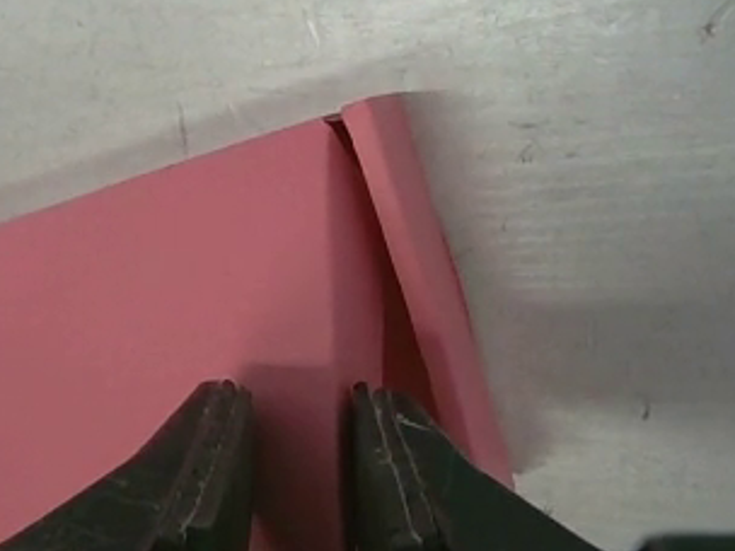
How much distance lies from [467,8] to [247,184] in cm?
5.0

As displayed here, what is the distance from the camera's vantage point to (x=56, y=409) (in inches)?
6.72

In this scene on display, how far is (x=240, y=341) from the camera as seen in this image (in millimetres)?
153

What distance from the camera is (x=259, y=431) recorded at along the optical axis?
0.146 meters

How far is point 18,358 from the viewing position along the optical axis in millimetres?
178

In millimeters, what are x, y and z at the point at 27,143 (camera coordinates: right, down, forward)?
(-77, -30, 210)

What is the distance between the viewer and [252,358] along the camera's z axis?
15.1 cm

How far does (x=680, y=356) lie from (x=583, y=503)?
0.118 ft

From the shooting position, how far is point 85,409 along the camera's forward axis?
0.549 ft

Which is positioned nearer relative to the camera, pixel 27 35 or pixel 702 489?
pixel 702 489

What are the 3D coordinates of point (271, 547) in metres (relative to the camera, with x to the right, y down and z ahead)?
(-0.014, 0.040, 0.140)

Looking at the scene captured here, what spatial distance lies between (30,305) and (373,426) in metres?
0.088

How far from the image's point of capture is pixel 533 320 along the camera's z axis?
181 millimetres

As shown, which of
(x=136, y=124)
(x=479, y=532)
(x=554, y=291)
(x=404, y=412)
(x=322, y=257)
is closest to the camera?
(x=479, y=532)

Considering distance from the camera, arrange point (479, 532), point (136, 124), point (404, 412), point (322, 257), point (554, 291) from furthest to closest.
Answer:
point (136, 124), point (554, 291), point (322, 257), point (404, 412), point (479, 532)

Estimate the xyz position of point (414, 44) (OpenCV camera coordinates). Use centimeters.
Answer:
(0.8, -4.2, 17.3)

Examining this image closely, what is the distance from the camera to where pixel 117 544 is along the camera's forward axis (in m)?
0.081

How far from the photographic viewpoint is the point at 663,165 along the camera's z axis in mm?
164

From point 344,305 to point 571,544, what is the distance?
7.2 cm

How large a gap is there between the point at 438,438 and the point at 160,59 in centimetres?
11.2

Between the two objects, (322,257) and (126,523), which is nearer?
(126,523)

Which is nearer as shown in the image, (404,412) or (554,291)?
(404,412)
